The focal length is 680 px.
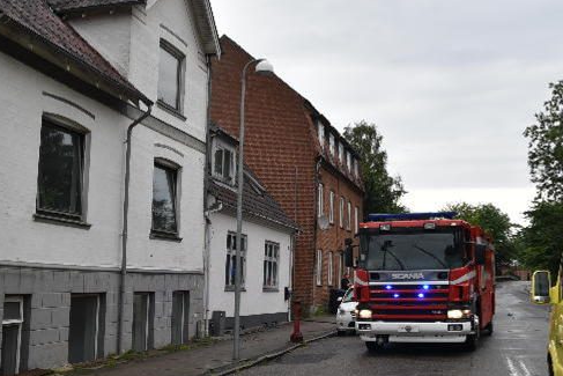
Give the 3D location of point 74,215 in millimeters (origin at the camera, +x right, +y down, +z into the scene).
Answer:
(-3836, 522, 12899)

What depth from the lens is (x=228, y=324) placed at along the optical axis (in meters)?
19.9

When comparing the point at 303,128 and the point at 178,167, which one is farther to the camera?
the point at 303,128

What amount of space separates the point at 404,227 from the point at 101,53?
24.6 ft

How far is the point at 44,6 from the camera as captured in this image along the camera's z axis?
14.7m

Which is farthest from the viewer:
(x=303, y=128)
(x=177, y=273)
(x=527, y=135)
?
(x=527, y=135)

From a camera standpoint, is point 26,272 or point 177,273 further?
point 177,273

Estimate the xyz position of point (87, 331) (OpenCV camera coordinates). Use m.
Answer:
(-3.78, 2.80, 13.44)

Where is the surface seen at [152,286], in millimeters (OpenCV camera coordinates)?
(-2880, 2198, 15324)

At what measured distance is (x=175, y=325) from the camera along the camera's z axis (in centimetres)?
1666

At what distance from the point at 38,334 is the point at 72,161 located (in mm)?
3317

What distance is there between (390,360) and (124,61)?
840 centimetres

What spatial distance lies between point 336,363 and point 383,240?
291 cm

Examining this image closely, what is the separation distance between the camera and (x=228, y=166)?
2297 cm

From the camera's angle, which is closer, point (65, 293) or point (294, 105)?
point (65, 293)

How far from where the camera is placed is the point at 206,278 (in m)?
18.7

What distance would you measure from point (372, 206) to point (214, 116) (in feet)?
68.8

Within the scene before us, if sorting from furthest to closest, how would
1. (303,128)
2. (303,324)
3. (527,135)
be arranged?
(527,135)
(303,128)
(303,324)

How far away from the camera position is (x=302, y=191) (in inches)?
1236

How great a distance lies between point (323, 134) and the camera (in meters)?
34.4

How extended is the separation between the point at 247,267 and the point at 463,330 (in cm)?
1011

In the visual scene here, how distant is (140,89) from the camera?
1514 cm

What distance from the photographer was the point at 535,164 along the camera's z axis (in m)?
48.0
